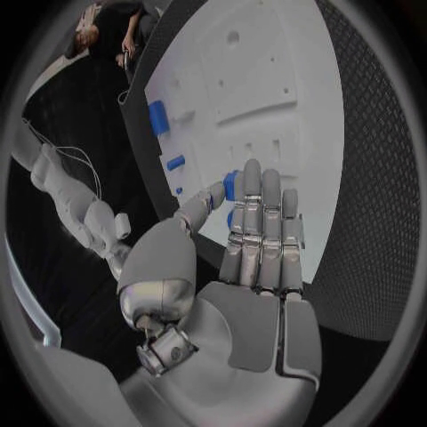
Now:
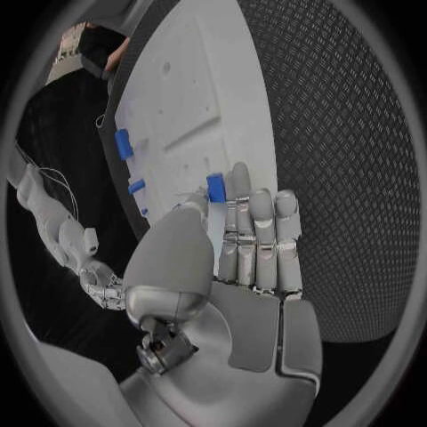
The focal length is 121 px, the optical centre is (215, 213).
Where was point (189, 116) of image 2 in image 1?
[260, 94]
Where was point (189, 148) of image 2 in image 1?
[254, 126]
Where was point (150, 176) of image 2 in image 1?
[192, 153]
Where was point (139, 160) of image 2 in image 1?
[178, 135]
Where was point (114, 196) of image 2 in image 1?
[136, 175]
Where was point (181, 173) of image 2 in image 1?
[240, 151]
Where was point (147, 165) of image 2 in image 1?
[189, 141]
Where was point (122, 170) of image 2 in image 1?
[149, 147]
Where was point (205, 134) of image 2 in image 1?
[278, 116]
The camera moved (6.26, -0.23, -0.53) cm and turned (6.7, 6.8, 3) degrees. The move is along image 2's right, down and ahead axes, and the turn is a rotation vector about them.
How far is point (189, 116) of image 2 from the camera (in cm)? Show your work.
Match in image 1: (260, 94)
Lens distortion: too large to triangulate
Depth by eye: about 12.4 cm
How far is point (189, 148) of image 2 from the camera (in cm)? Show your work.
Match in image 1: (254, 126)
Lens distortion: too large to triangulate
Depth by eye: about 14.9 cm
